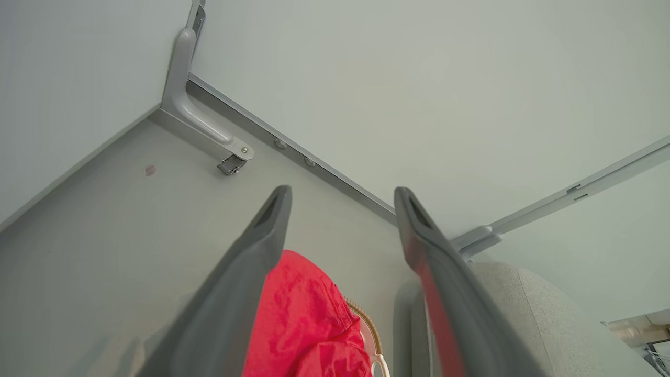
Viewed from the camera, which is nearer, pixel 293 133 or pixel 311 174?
pixel 293 133

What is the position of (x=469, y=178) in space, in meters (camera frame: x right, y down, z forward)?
(0.364, -0.001, 0.692)

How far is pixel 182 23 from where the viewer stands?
0.40 m

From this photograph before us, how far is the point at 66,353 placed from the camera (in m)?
0.31

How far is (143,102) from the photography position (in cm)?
43.7

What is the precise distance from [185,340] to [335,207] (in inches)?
28.37

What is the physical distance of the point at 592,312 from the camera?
1.08 meters

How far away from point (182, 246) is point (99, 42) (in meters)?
0.34

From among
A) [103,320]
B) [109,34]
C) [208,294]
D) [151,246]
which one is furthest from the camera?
[151,246]

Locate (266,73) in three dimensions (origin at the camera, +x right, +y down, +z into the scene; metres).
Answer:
(-0.158, -0.239, 0.575)

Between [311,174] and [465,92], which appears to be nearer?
[465,92]

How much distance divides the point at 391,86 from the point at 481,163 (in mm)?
317

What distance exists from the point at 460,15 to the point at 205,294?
564mm

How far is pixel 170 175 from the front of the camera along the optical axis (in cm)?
52.4

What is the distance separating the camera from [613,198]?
0.67m

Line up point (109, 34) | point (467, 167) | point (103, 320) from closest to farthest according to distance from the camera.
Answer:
point (109, 34)
point (103, 320)
point (467, 167)

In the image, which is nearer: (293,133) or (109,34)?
(109,34)

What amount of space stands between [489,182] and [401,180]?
0.775ft

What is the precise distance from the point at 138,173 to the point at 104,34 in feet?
0.96

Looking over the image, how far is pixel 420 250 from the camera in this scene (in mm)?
79

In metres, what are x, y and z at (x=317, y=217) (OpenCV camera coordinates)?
(-0.051, 0.107, 0.707)

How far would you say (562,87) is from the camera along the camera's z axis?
1.652 feet

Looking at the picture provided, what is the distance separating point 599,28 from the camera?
423mm
